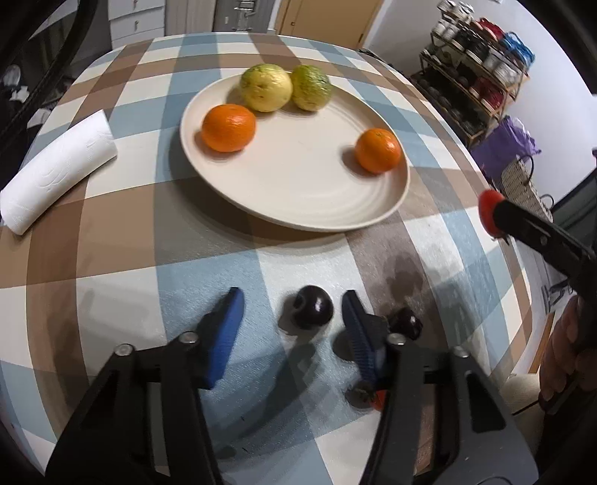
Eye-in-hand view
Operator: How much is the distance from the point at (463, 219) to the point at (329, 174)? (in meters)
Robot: I'd say 0.193 m.
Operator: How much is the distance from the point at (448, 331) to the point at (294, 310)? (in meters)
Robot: I'd say 0.151 m.
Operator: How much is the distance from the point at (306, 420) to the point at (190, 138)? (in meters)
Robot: I'd say 0.216 m.
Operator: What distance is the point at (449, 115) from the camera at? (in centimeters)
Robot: Looks like 111.5 cm.
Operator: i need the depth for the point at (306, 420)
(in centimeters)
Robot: 10.9 cm, roughly.
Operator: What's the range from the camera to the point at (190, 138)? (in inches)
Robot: The camera is 6.2 in from the point at (190, 138).
